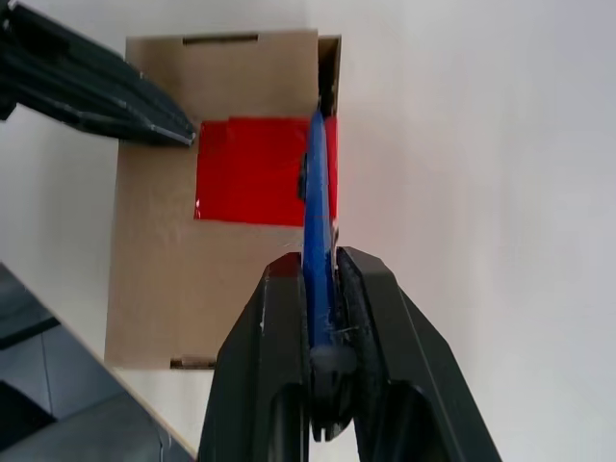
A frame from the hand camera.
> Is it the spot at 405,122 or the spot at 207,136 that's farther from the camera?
The spot at 405,122
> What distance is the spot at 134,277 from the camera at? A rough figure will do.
14 cm
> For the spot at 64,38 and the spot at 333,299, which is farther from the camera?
The spot at 64,38
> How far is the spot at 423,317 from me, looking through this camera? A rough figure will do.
7 cm
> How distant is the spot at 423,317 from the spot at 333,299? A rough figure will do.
2 cm
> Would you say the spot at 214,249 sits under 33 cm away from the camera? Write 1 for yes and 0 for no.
1
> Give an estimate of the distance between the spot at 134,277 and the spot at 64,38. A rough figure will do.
9 cm
